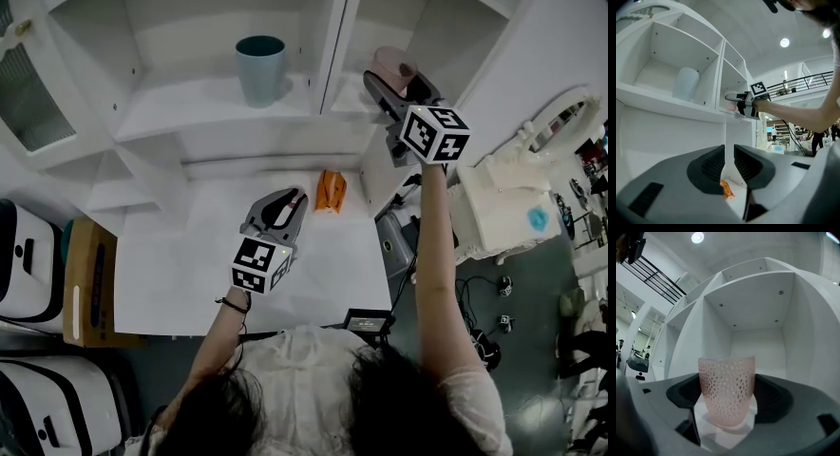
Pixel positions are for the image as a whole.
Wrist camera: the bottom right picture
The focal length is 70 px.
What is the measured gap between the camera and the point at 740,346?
1.060 feet

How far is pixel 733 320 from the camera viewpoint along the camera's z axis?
0.274 metres

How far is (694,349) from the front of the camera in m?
0.153

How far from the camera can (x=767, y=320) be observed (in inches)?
9.20

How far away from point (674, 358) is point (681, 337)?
0.169 ft

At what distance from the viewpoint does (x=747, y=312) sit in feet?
0.714

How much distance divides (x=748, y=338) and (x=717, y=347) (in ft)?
0.529

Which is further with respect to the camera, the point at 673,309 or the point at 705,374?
the point at 673,309

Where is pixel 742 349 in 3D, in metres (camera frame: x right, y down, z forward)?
(0.068, 0.028, 0.314)

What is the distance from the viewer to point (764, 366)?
0.249 meters

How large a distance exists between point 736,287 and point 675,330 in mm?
521

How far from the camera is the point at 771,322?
237mm

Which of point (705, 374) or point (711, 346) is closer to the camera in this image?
point (705, 374)

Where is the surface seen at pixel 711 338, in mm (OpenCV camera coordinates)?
(-52, -18, 212)

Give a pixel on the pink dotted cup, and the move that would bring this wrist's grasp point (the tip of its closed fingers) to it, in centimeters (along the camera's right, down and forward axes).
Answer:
[727, 385], offset (1.1, -1.2, -5.2)

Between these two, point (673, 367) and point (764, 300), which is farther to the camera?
point (764, 300)

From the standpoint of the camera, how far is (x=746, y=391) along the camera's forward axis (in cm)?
6.0

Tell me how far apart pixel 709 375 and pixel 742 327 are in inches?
11.47
